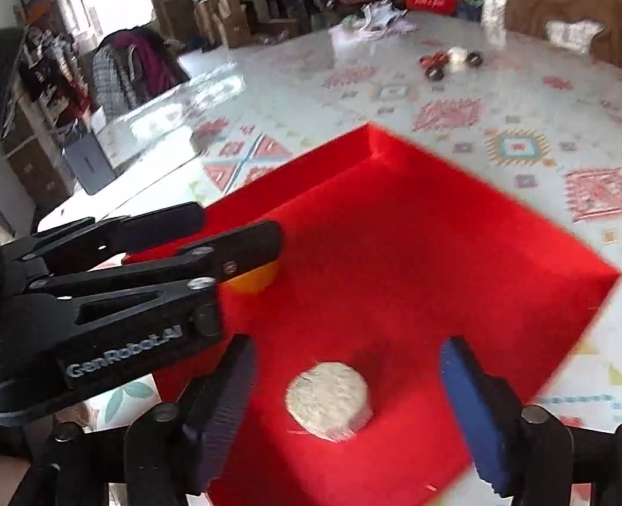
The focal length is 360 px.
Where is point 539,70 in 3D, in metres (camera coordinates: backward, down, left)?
(-0.413, -0.276, -0.337)

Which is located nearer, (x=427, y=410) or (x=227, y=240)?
(x=227, y=240)

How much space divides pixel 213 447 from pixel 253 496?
4.30 inches

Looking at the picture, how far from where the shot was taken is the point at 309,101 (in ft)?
1.425

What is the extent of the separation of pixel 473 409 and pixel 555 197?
0.242m

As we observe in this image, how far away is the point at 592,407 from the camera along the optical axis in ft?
0.441

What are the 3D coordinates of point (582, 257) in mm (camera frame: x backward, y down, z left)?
(-166, 3, -156)

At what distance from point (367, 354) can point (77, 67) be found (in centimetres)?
401.7

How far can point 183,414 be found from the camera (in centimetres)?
7.4

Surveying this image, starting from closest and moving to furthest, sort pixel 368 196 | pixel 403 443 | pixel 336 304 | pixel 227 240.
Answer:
pixel 227 240, pixel 403 443, pixel 336 304, pixel 368 196

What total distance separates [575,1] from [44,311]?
1008mm

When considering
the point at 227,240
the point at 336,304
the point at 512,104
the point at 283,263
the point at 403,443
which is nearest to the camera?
the point at 227,240

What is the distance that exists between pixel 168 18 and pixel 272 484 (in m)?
5.379

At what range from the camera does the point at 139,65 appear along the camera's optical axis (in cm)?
96.3

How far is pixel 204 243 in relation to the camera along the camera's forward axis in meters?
0.126

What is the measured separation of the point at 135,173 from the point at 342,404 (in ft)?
1.105

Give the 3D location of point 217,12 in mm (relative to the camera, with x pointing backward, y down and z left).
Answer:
(-3644, -2932, 1224)

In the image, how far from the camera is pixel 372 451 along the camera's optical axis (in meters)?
0.154

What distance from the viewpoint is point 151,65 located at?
1.008 meters

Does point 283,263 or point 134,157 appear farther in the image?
point 134,157

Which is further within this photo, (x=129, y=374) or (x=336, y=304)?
(x=336, y=304)

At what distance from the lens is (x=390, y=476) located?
5.66 inches

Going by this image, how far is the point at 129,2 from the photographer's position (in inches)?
138.73
